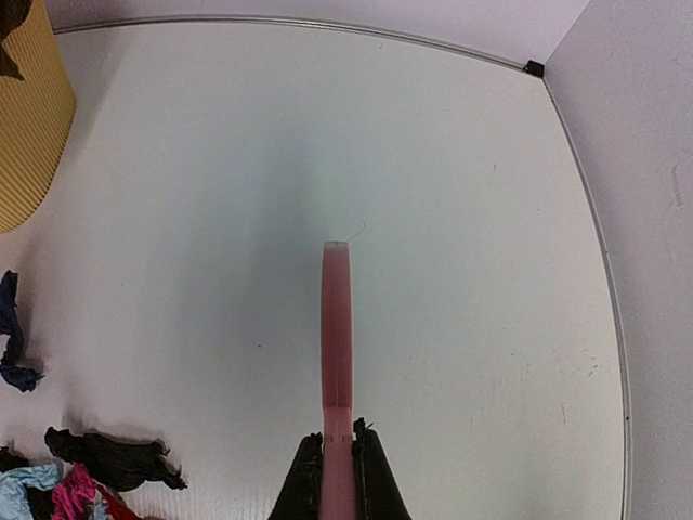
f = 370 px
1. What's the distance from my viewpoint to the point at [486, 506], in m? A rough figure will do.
0.24m
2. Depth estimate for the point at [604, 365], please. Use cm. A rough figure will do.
30cm
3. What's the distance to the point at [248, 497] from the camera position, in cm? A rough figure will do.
22cm
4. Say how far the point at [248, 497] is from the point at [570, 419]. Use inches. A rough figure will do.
11in
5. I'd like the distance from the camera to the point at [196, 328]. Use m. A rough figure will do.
0.26m
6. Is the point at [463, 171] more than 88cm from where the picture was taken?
no
